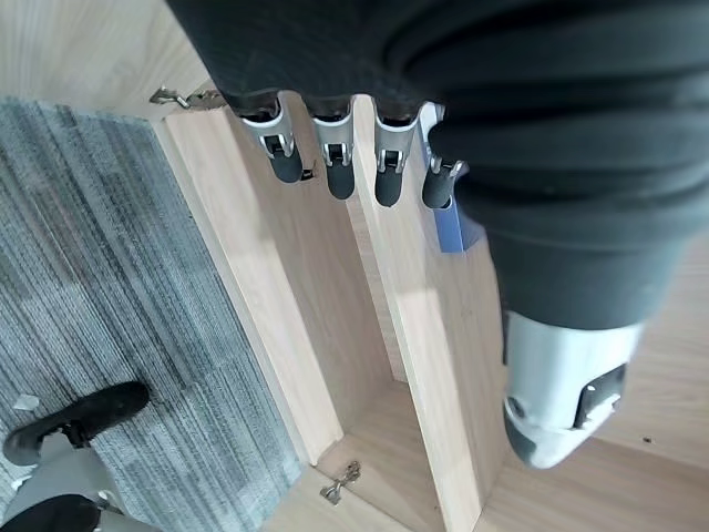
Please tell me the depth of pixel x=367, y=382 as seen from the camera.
946 millimetres.
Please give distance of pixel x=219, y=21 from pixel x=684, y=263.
654 millimetres.
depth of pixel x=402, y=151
152 millimetres.
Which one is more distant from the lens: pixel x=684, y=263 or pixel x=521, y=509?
Pixel x=521, y=509.
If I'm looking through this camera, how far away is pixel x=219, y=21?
64 millimetres.
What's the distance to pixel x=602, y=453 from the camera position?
677 millimetres.
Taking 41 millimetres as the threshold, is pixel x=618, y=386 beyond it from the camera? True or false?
True.
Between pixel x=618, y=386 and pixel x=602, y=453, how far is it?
796 millimetres.
